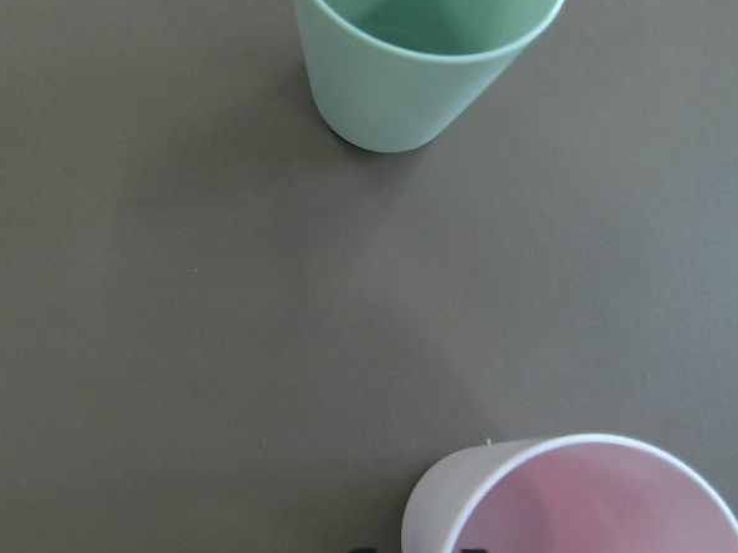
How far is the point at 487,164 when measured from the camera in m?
0.23

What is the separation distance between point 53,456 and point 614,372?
19.7 cm

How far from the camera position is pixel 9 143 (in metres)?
0.21

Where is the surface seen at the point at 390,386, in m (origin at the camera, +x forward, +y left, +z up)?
(0.208, -0.008, -0.039)

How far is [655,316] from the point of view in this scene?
0.745 ft

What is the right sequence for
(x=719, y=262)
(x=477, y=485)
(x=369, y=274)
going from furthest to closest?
(x=719, y=262), (x=369, y=274), (x=477, y=485)

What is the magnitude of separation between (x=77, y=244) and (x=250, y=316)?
0.210 ft

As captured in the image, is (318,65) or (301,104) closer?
(318,65)

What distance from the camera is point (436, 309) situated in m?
0.22

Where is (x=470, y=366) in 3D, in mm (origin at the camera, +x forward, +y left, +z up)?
(213, -37, -33)

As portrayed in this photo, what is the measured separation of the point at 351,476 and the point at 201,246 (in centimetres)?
9.6

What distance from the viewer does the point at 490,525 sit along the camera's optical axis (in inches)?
7.91

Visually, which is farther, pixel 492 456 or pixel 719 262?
pixel 719 262

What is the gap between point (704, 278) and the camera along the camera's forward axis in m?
0.23

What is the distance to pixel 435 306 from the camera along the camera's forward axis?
216 mm

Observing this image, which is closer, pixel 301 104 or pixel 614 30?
pixel 301 104

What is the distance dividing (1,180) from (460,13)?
0.17 meters

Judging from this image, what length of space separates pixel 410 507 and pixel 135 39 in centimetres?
19.5

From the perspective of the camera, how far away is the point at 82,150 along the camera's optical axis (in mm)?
209

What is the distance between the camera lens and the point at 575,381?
21.8 centimetres

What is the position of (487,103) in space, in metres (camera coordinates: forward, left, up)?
(0.235, -0.048, 0.070)

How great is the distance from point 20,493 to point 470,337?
15.7 centimetres

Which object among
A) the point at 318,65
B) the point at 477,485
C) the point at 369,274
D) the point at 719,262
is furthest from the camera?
the point at 719,262
